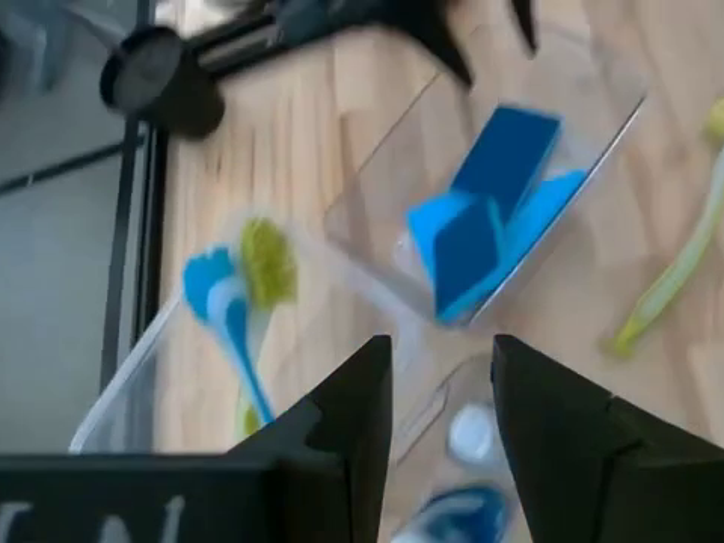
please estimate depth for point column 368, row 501 Approx. 0.08 metres.
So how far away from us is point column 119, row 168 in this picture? Approx. 2.07 metres.
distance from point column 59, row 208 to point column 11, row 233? Approx. 0.28 metres.
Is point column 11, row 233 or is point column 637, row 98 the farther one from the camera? Point column 11, row 233.
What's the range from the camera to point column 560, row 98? Approx. 0.46 metres.
